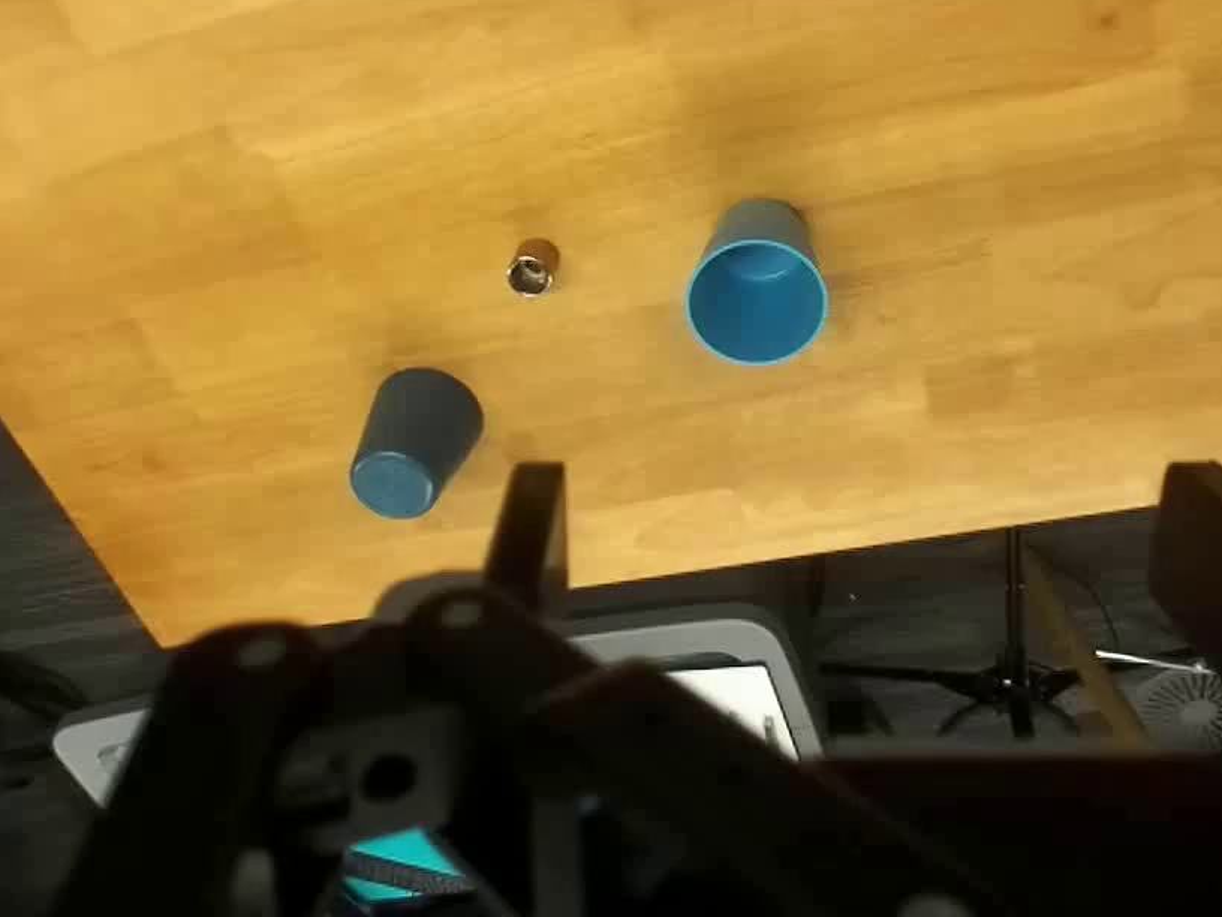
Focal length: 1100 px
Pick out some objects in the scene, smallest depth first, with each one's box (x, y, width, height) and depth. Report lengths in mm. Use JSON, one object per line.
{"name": "small metal socket", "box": [508, 238, 52, 60], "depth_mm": 634}
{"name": "blue cup", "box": [686, 199, 142, 167], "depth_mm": 651}
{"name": "blue cup", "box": [349, 369, 133, 149], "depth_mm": 705}
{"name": "black tripod", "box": [821, 527, 259, 213], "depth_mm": 1702}

